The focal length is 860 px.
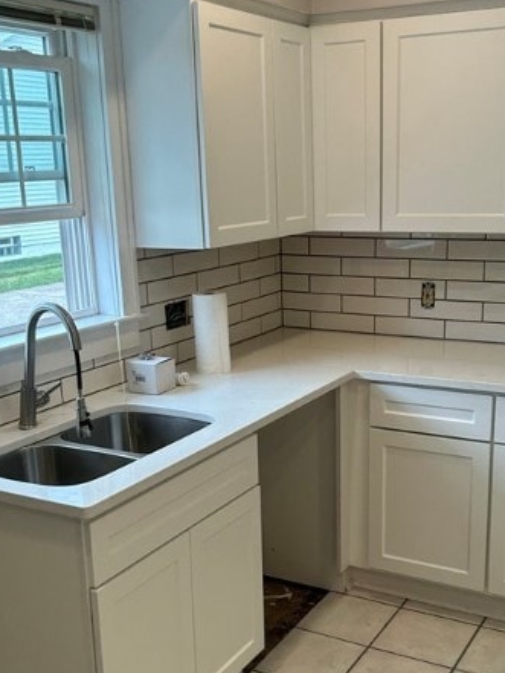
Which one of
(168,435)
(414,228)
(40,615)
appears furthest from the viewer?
(414,228)

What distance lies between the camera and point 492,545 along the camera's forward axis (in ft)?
9.43

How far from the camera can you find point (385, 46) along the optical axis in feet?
10.2

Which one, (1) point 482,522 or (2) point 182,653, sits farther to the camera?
(1) point 482,522

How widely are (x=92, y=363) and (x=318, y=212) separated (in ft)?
3.61

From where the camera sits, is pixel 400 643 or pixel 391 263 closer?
pixel 400 643

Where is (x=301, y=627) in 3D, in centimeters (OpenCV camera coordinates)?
(17, 103, 298)

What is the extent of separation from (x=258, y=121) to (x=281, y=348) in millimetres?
875

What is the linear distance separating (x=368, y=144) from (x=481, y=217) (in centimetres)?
50

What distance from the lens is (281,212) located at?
10.4 feet

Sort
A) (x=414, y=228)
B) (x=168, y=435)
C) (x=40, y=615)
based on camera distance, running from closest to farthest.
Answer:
1. (x=40, y=615)
2. (x=168, y=435)
3. (x=414, y=228)

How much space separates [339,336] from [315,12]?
1225mm

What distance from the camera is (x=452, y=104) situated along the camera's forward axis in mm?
3011

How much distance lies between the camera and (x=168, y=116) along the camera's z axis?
2.79 meters

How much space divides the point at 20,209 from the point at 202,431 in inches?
33.6

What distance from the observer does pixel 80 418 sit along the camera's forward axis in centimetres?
245

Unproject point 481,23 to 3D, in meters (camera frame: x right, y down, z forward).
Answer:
(0.76, -1.03, 2.92)

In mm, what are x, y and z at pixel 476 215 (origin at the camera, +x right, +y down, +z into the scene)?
(784, -418, 3032)

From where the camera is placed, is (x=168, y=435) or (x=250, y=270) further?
(x=250, y=270)

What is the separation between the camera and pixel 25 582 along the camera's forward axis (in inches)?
80.3

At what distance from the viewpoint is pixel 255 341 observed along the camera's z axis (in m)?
3.56

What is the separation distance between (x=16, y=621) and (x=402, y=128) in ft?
6.82

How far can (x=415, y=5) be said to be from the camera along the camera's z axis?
305 cm
